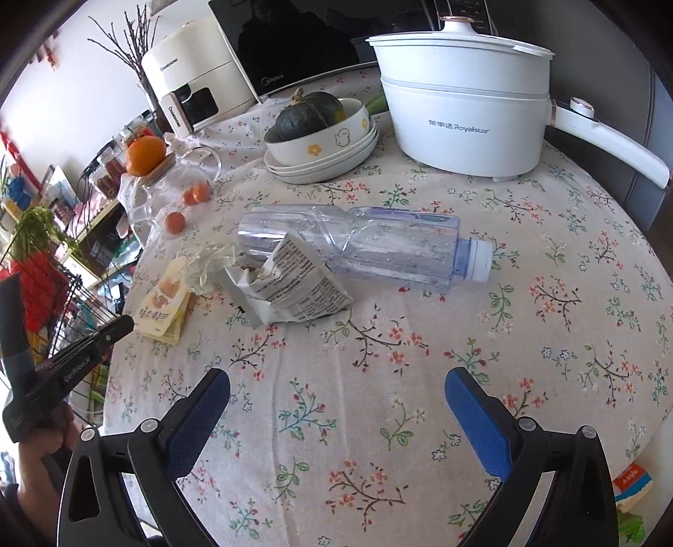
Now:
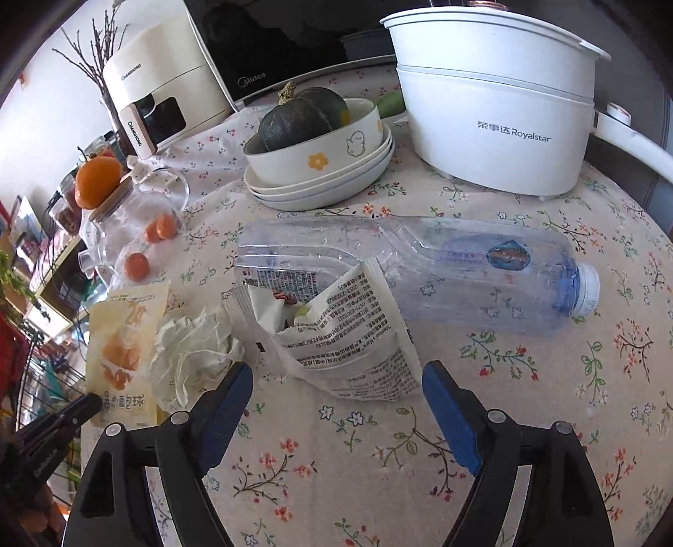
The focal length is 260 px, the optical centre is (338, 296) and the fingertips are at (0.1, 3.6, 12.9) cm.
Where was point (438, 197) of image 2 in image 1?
[402, 177]
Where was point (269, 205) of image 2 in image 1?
[281, 179]
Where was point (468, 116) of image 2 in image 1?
[423, 116]
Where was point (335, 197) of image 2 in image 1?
[328, 175]
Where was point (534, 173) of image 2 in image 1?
[480, 159]
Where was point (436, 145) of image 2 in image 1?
[405, 138]
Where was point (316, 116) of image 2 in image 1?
[316, 117]
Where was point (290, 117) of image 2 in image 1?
[296, 117]
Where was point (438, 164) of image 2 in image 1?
[408, 152]
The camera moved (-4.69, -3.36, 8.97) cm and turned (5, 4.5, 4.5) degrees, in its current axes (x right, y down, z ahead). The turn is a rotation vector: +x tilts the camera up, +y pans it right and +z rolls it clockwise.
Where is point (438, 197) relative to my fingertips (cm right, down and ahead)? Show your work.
Match in image 1: (402, 177)
Lens distortion: large, but it has little effect on this depth
Corrected for the turn = (402, 177) rotated by (-5, -4.5, -4.5) degrees = (371, 201)
Shift in x = 371 - 438 = -67 px
Pixels from centre = 371 - 338 = 33 px
Depth = (focal length · move right - pixels from centre · move ahead) / shift = (260 · (-4.69) - 33 · 8.97) / (-67) = (-1219.4 - 296.01) / (-67) = -1515.41 / (-67) = 22.6 cm
Right of the camera ≈ 9.8 cm
Down from the camera ≈ -9.6 cm
From the fingertips = (right, down, depth) - fingertips = (9.8, -9.6, 22.6) - (0.1, 3.6, 12.9) = (9.7, -13.2, 9.7) cm
Between the fingers? no
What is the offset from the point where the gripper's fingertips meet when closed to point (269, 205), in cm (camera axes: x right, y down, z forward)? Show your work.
Match in image 1: (281, 179)
Lens distortion: too large to triangulate
Depth by eye ≈ 26.2 cm
Right of the camera ≈ -7.4 cm
Down from the camera ≈ -9.8 cm
From the fingertips = (right, down, depth) - fingertips = (-7.4, -9.8, 26.2) - (0.1, 3.6, 12.9) = (-7.5, -13.4, 13.3) cm
Between the fingers? no
